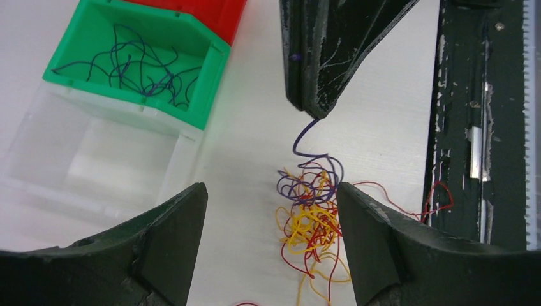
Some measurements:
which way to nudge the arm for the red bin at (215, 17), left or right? Looks like left.
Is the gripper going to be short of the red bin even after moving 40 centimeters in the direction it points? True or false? false
